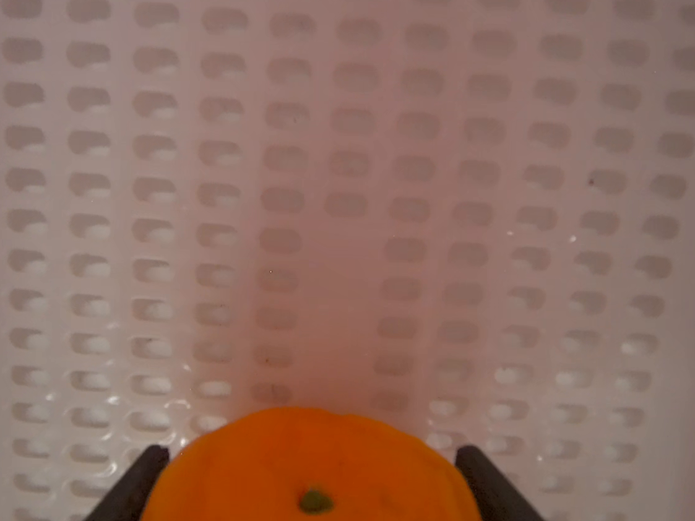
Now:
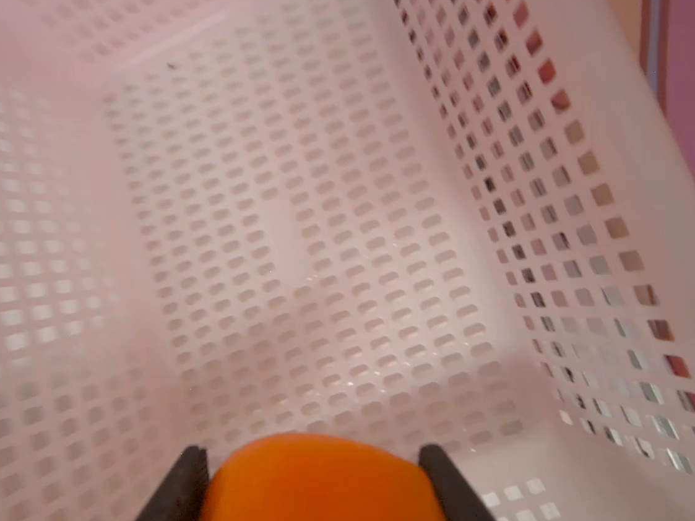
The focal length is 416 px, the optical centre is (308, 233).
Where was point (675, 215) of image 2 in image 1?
out of view
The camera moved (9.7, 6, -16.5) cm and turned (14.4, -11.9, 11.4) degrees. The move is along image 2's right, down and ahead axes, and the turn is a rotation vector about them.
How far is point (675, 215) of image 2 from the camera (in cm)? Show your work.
In image 1: out of view, so can't triangulate
Depth by eye ~ 12.0 cm
